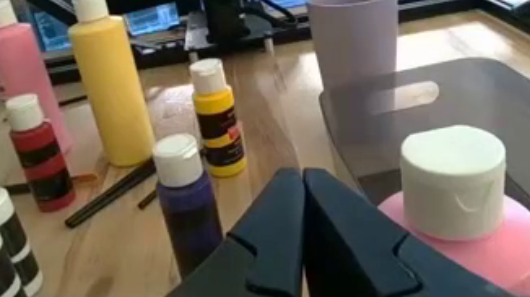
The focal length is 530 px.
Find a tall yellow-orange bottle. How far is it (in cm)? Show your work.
Pixel: (101, 44)
Opposite edges: (85, 84), (135, 71)
Apparent size = sqrt((135 - 85)^2 + (84 - 71)^2) = 52 px
True size: about 4.6 cm
Distance = focal length * true size / apparent size = 530 * 4.6 / 52 = 46.9 cm
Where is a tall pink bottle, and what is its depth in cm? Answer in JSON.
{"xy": [10, 49], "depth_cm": 48.3}
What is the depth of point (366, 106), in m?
0.401
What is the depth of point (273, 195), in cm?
8.8
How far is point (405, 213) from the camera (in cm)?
14.8
